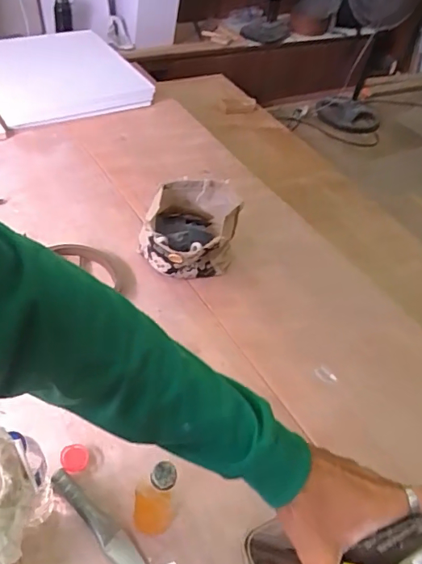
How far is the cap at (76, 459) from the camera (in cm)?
72.0
